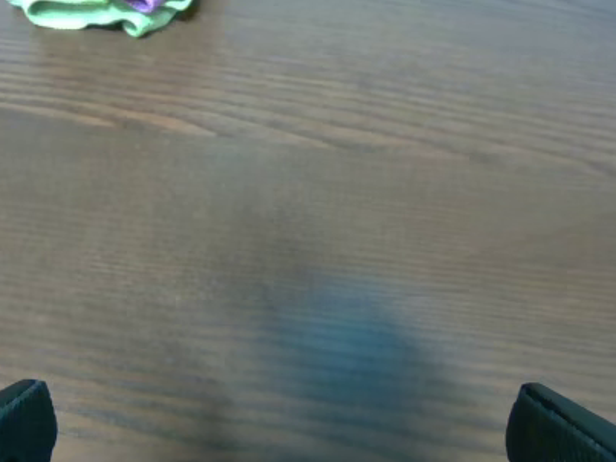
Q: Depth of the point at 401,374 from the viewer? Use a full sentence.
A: The depth of the point at 401,374 is 22.4 centimetres.
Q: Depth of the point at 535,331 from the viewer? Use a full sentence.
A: The depth of the point at 535,331 is 24.7 centimetres.
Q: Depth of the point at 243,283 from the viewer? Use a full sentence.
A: The depth of the point at 243,283 is 24.1 centimetres.
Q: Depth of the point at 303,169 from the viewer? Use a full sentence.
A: The depth of the point at 303,169 is 29.5 centimetres.
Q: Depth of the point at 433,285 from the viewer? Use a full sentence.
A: The depth of the point at 433,285 is 25.6 centimetres.
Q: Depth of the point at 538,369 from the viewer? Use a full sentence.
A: The depth of the point at 538,369 is 23.5 centimetres.
